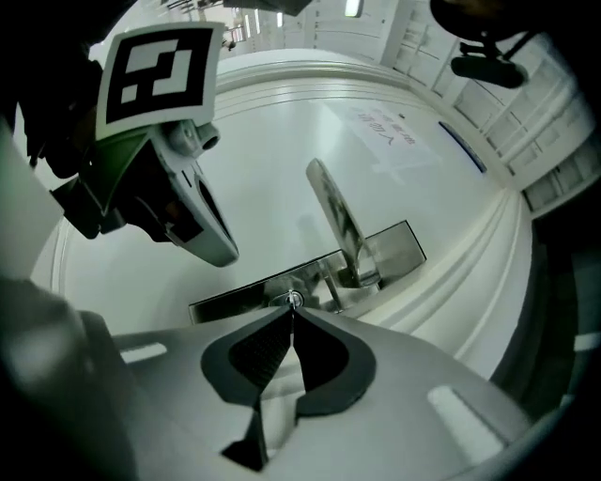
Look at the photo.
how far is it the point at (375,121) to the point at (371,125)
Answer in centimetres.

3.4 cm.

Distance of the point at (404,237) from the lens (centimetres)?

18.1 cm.

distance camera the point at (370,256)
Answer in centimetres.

10.7 cm.

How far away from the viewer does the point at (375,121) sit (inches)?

11.4 in.

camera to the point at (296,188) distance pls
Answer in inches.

8.2 in.

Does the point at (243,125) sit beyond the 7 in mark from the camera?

Yep.

